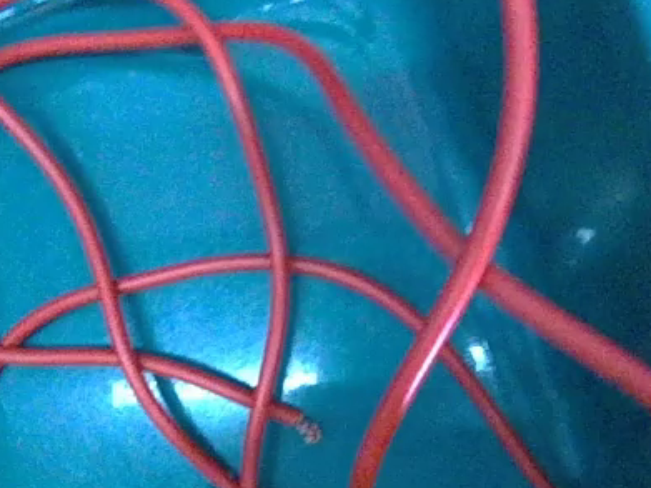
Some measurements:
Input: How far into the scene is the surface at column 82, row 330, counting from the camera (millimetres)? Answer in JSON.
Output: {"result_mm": 131}
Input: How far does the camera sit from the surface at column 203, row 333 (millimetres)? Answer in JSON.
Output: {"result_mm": 129}
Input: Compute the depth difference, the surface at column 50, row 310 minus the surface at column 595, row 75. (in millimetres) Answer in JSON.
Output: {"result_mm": 50}
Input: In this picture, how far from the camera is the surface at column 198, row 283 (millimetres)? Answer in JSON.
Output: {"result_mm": 130}
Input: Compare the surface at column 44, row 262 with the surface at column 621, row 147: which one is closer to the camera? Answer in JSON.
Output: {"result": "surface at column 621, row 147"}
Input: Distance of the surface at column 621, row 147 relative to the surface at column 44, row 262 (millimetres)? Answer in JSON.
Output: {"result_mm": 108}
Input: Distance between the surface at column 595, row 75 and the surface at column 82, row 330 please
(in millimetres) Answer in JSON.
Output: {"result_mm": 103}
